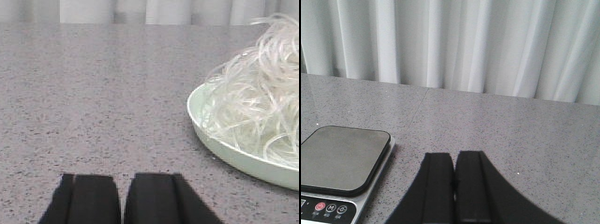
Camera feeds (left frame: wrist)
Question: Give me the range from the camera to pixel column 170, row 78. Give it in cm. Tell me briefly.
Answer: Pixel column 170, row 78 is at a depth of 47.6 cm.

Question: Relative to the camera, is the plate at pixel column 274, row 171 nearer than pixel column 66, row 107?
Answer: yep

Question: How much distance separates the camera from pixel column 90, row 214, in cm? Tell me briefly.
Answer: The depth of pixel column 90, row 214 is 9.6 cm.

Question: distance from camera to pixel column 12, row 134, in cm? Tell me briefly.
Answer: From the lens, pixel column 12, row 134 is about 34.7 cm away.

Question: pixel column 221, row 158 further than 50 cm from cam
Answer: nope

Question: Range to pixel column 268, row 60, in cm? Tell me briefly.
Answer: The z-distance from the camera to pixel column 268, row 60 is 32.2 cm.

